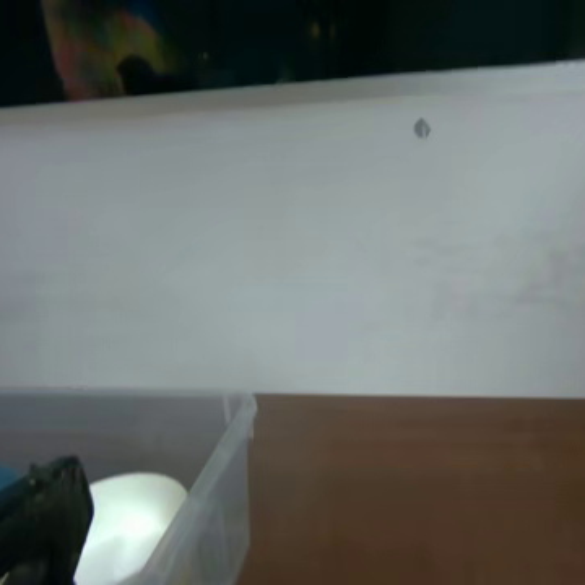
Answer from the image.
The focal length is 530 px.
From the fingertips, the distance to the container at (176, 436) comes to 40 cm.
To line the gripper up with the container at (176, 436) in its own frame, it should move 15 cm to the left and 23 cm down.
